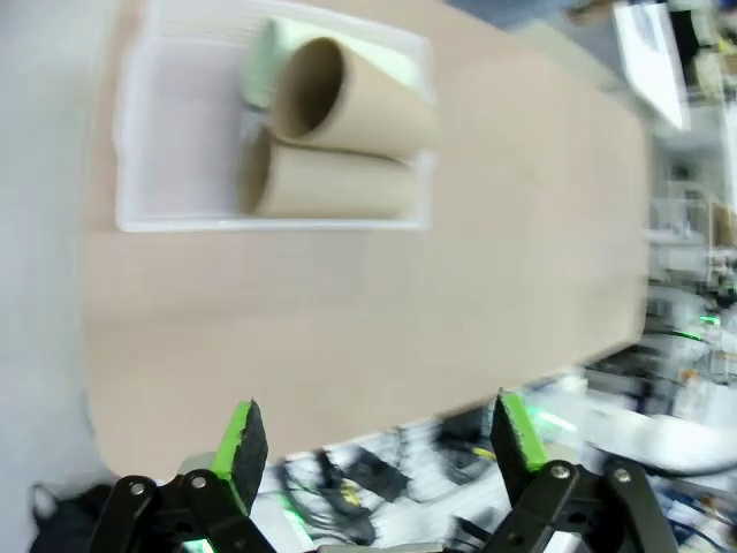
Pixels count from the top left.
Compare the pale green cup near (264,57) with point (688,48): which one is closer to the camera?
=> The pale green cup near (264,57) is closest.
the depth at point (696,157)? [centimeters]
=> It's about 300.5 cm away.
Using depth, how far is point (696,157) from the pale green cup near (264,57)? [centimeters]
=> Straight line: 433.0 cm.
